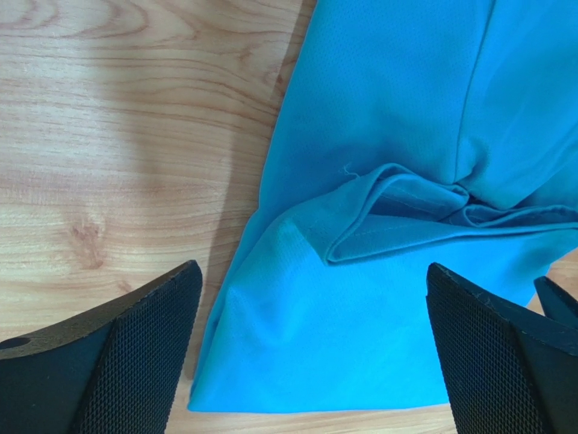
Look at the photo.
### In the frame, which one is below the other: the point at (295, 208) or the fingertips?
the fingertips

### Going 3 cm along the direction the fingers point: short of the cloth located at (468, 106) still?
yes

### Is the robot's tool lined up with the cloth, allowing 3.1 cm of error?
no

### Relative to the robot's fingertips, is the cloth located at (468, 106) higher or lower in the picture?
higher

